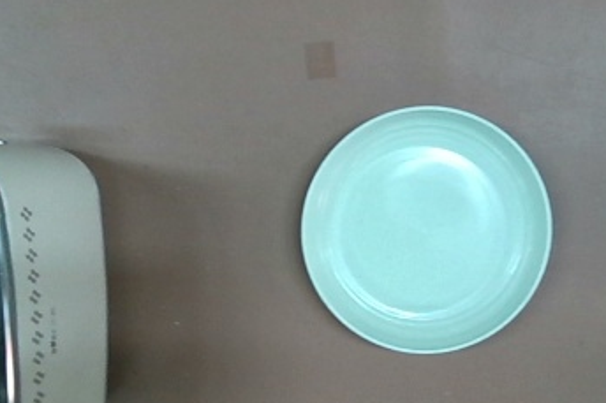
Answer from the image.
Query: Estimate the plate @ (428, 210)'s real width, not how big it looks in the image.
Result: 199 millimetres.
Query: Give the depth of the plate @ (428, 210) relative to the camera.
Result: 560 millimetres.
